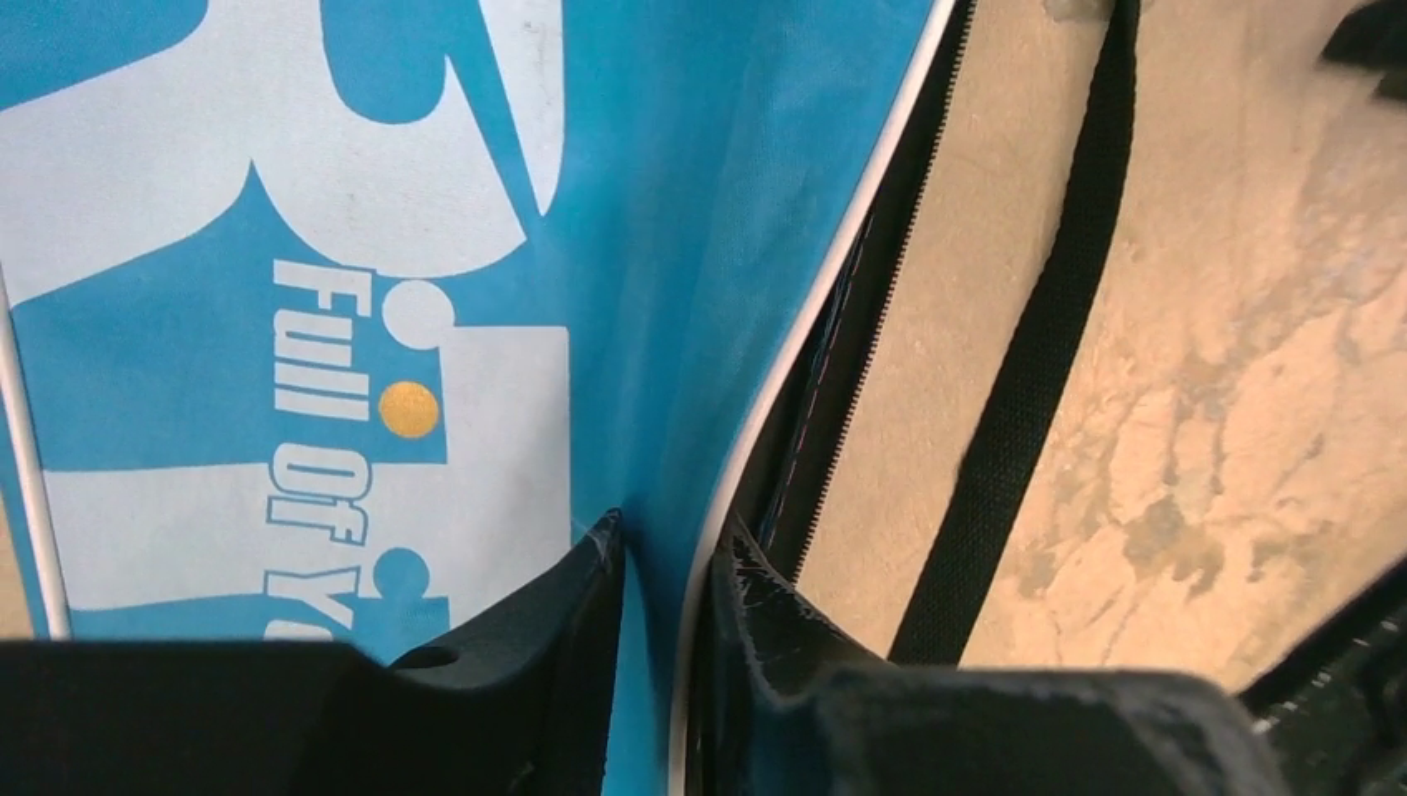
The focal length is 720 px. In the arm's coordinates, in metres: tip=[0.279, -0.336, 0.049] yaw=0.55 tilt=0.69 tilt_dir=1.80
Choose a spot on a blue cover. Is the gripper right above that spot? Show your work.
Blue cover: pixel (417, 236)
Where the gripper would land: (676, 525)
Gap right in the picture ≈ -0.050 m
Gap up in the picture ≈ 0.059 m
Picture right, in the arm's axes = (cos(yaw), sin(yaw)) = (cos(0.55), sin(0.55)) = (0.853, 0.523)
Picture up, in the arm's axes = (-sin(yaw), cos(yaw)) = (-0.523, 0.853)
Move = gap right × picture right + gap up × picture up = -0.050 × (0.853, 0.523) + 0.059 × (-0.523, 0.853) = (-0.074, 0.024) m
Target = tip + move = (0.279, -0.336) + (-0.074, 0.024) = (0.205, -0.312) m
Length of the move = √((-0.074)² + 0.024²) = 0.078 m
Lined up (within 0.02 m)? 0.078 ≥ 0.02, so no
